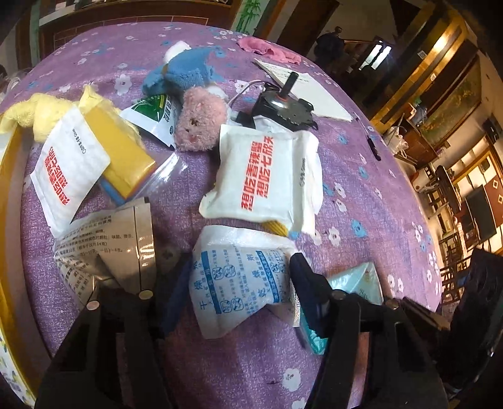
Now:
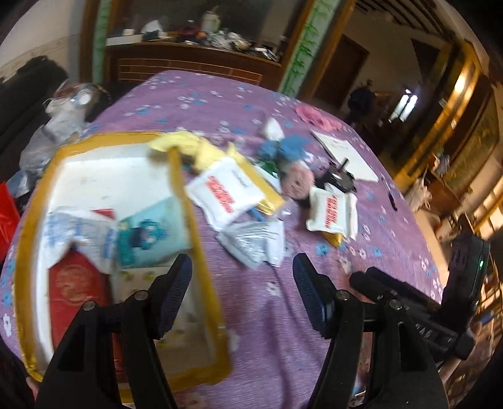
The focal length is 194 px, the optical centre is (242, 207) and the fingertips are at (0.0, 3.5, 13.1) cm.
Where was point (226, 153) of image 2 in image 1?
[78, 103]
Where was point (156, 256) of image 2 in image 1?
out of view
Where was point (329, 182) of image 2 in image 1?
[264, 115]
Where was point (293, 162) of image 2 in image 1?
[191, 88]
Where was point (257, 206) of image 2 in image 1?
[110, 182]
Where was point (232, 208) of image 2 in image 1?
[66, 194]
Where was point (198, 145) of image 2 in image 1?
[34, 108]
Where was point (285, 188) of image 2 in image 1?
[178, 135]
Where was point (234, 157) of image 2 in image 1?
[82, 106]
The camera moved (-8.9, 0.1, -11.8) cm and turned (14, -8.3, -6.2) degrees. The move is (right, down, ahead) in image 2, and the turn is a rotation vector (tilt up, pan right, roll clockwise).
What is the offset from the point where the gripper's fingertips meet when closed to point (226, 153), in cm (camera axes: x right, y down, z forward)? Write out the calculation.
Same point in image 1: (78, 103)
Lens distortion: too large to triangulate
Estimated depth ≈ 25.2 cm
Right of the camera ≈ -2.1 cm
Down from the camera ≈ -7.2 cm
From the fingertips = (right, down, depth) − fingertips = (-2.1, -7.2, 25.2) − (0.0, 3.5, 13.1) = (-2.1, -10.7, 12.1) cm
Between the fingers? no
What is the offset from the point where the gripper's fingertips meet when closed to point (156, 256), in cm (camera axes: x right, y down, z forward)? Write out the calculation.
Same point in image 1: out of view, so can't triangulate
Estimated depth ≈ 14.5 cm
Right of the camera ≈ -7.1 cm
Down from the camera ≈ 4.1 cm
From the fingertips = (right, down, depth) − fingertips = (-7.1, 4.1, 14.5) − (0.0, 3.5, 13.1) = (-7.1, 0.6, 1.4) cm
Between the fingers? no
